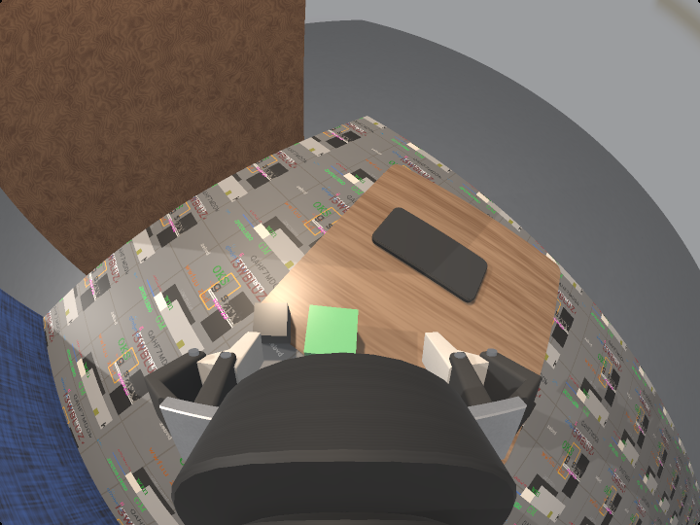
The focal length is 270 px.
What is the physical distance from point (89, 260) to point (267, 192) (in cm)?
50.9

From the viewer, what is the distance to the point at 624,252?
135.6 centimetres

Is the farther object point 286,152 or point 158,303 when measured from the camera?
point 286,152

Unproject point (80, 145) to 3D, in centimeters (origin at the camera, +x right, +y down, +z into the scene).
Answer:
(-47.9, -20.8, 27.6)

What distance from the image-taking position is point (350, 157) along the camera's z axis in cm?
40.3

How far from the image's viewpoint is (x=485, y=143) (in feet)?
5.554

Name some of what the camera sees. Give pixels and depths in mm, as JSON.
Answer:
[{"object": "block", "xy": [272, 323], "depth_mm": 229}, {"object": "cube", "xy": [331, 331], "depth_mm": 220}, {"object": "phone", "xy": [431, 253], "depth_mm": 312}]

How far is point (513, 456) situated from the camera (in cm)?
20.2

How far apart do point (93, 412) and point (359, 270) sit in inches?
14.32

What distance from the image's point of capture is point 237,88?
459 millimetres

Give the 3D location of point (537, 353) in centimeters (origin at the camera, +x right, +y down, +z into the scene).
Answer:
(23.0, 11.2, 26.5)

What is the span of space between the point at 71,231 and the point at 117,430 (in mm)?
452

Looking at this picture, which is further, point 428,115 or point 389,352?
point 428,115

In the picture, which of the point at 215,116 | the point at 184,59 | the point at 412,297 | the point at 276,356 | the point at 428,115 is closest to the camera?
the point at 276,356

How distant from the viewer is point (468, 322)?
0.280 metres

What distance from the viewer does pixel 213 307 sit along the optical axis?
261 millimetres

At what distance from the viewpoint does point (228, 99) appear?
0.465 meters

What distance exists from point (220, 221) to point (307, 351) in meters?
0.213
